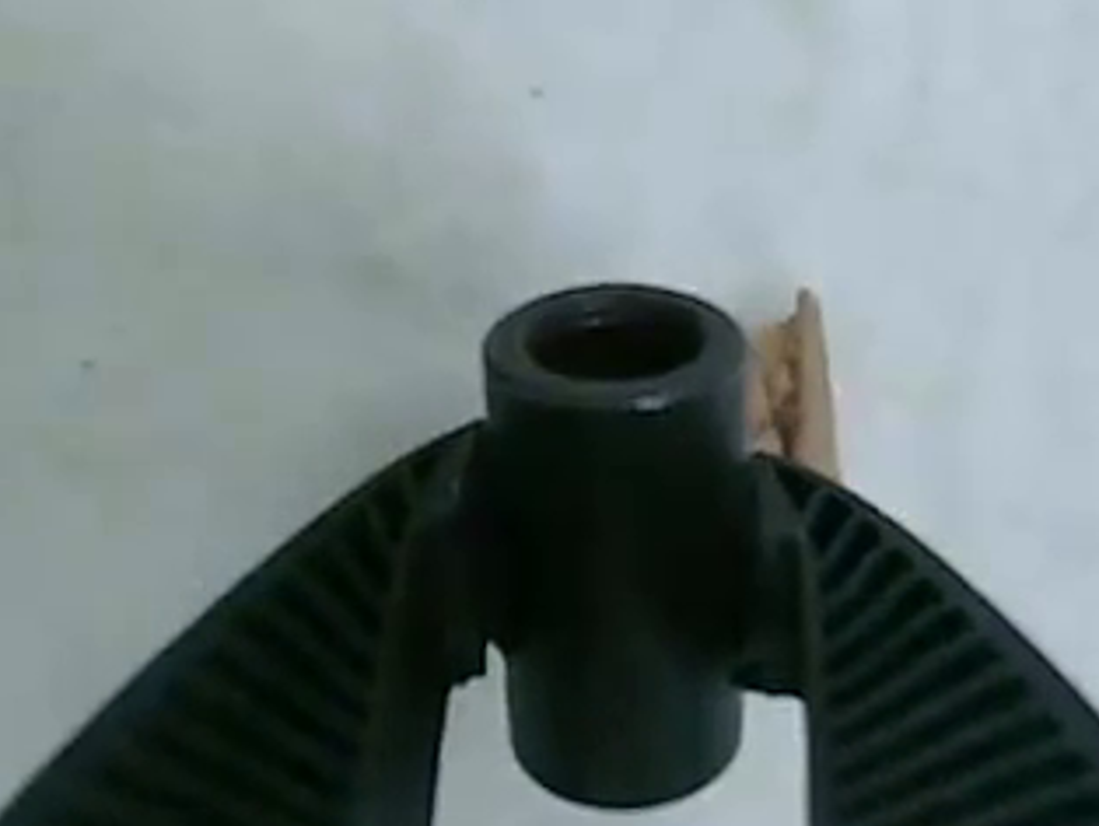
The real-world width of the black sleeve is close to 2.4 cm.
The physical length of the black sleeve comes to roughly 4.1 cm.
In this image, the depth of the black sleeve is roughly 11.5 cm.
